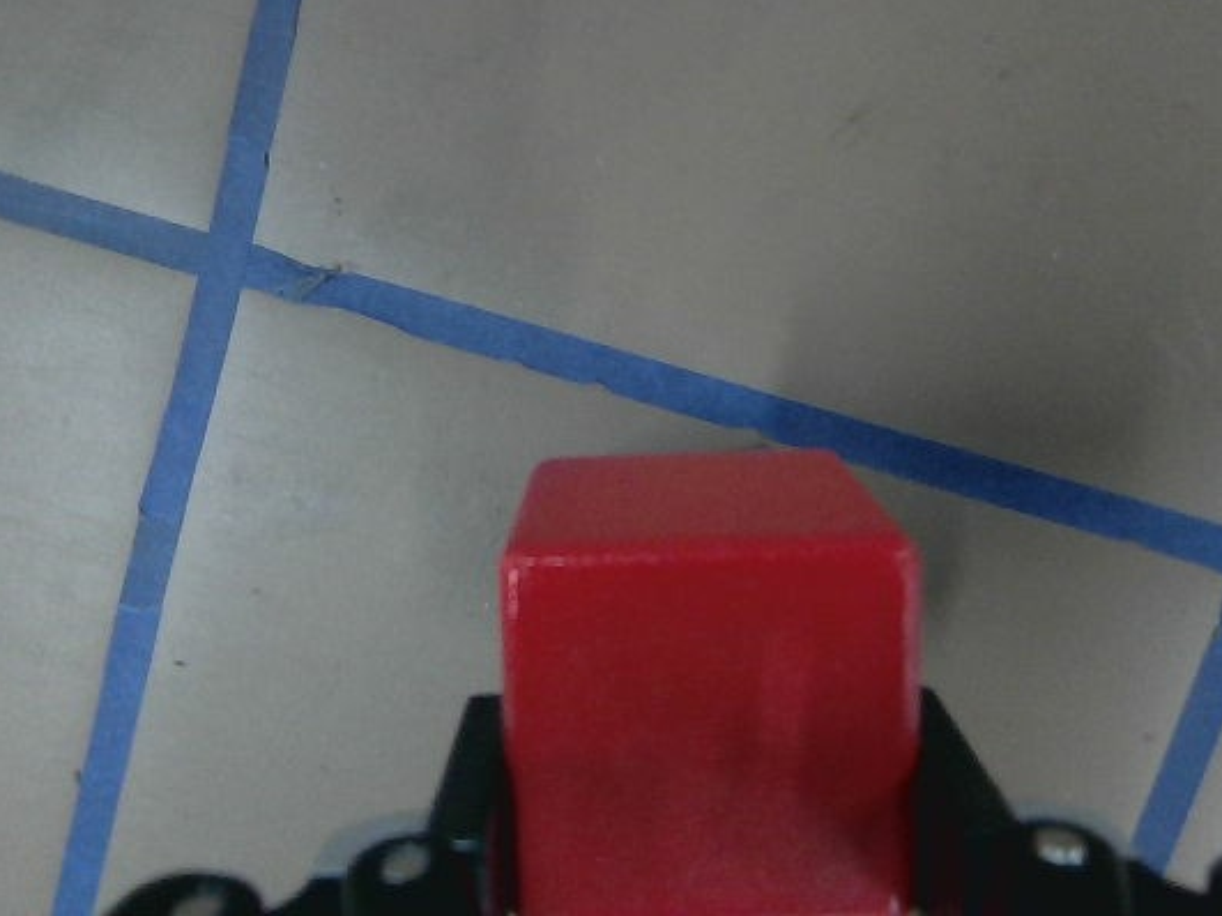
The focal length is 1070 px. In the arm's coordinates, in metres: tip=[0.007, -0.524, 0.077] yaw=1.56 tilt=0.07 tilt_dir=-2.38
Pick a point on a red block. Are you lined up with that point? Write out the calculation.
Red block: at (714, 691)
Spot straight below the gripper: (697, 748)
Offset right in the picture: about 0.002 m
Offset up in the picture: about 0.015 m
Picture right, in the arm's axes = (cos(yaw), sin(yaw)) = (cos(1.56), sin(1.56)) = (0.011, 1.000)
Picture up, in the arm's axes = (-sin(yaw), cos(yaw)) = (-1.000, 0.011)
Move = offset right * picture right + offset up * picture up = 0.002 * (0.011, 1.000) + 0.015 * (-1.000, 0.011) = (-0.015, 0.002) m
Goal = tip + move = (0.007, -0.524) + (-0.015, 0.002) = (-0.008, -0.522) m
Distance to move = sqrt((-0.015)^2 + 0.002^2) = 0.015 m
Lined up (within 0.02 m)? 0.015 < 0.02, so yes
